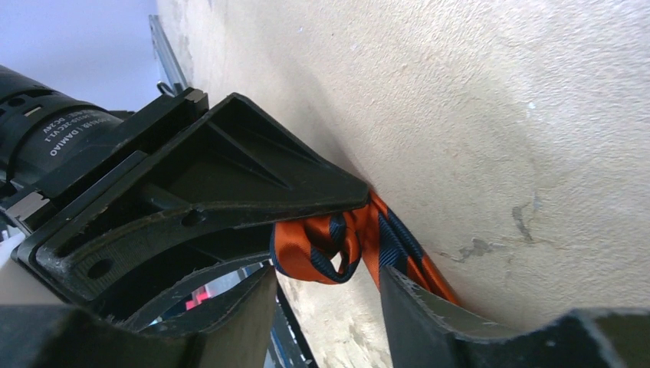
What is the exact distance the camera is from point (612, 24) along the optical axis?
0.07m

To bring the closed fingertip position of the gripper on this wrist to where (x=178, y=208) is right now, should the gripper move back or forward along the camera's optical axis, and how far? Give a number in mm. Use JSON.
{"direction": "back", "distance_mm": 27}

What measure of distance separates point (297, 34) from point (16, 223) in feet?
0.52

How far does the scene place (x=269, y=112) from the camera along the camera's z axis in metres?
0.26

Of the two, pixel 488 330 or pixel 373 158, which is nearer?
pixel 488 330

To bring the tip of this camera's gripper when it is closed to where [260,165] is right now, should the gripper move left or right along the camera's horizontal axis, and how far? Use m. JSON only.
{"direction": "left", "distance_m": 0.028}

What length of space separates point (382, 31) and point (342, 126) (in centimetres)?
5.4

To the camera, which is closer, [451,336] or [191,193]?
[451,336]

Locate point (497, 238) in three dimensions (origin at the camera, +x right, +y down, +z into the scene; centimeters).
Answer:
(5.6, 1.7, 11.2)

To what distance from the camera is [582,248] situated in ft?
0.29

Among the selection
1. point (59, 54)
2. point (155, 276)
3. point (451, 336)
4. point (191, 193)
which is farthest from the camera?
point (59, 54)

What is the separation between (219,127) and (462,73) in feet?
0.33

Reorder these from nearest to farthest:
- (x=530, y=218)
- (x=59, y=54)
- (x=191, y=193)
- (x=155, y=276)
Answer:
(x=530, y=218), (x=191, y=193), (x=155, y=276), (x=59, y=54)

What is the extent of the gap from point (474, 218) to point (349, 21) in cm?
10.3

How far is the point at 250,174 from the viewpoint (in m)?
0.14

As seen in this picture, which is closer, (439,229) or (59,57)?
(439,229)

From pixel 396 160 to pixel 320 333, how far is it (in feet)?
0.63

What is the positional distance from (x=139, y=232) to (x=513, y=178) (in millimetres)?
123

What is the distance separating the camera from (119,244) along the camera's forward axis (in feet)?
0.35

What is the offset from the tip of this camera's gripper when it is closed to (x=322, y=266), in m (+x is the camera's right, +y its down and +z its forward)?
(-0.001, -0.001, 0.003)

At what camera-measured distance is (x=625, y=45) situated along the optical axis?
0.07 m

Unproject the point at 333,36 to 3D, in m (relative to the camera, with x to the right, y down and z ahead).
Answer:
(0.002, -0.075, 0.165)

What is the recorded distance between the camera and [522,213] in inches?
4.03

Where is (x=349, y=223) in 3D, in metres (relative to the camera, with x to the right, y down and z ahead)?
(0.009, 0.017, 0.157)

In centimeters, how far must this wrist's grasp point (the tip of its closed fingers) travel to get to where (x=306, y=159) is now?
5.2

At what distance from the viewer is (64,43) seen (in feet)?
2.00

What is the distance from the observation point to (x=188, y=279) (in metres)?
0.15
